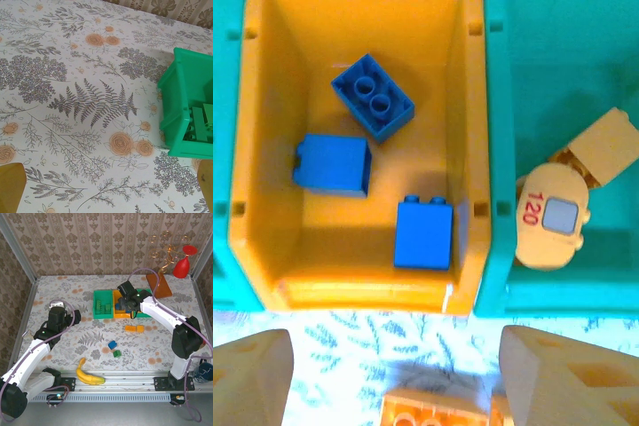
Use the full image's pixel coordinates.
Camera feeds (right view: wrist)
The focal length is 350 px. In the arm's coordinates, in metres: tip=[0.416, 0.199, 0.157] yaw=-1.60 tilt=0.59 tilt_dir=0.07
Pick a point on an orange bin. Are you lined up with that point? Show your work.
Orange bin: at (363, 289)
Where the gripper would land: (406, 303)
Offset right in the image ≈ -0.023 m
Offset up in the image ≈ 0.008 m
Image right, in the arm's axes = (cos(yaw), sin(yaw)) = (cos(-1.60), sin(-1.60)) = (-0.029, -1.000)
Image up, in the arm's axes = (-sin(yaw), cos(yaw)) = (1.000, -0.029)
Move = offset right × image right + offset up × image up = -0.023 × (-0.029, -1.000) + 0.008 × (1.000, -0.029) = (0.009, 0.023) m
Target = tip + move = (0.416, 0.199) + (0.009, 0.023) = (0.425, 0.222) m
Distance to move = √(0.009² + 0.023²) = 0.025 m
Lined up (within 0.02 m)? 0.025 ≥ 0.02, so no
